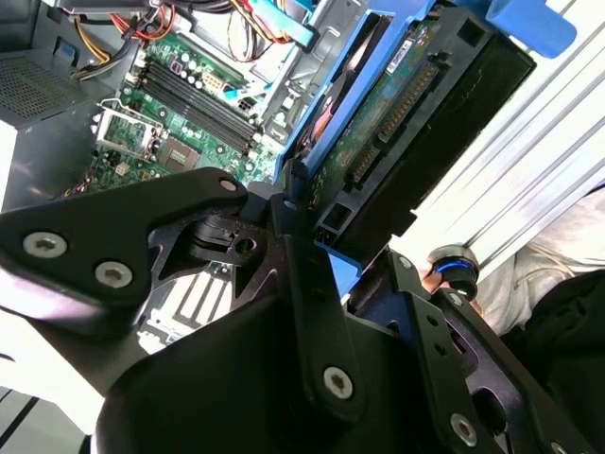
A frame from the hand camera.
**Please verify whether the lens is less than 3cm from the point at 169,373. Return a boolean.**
false

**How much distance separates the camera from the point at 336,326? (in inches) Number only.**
3

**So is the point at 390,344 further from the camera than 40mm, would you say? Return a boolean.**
true

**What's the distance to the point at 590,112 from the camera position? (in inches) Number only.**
15

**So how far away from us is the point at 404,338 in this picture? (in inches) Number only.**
4

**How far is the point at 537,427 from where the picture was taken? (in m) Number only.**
0.08

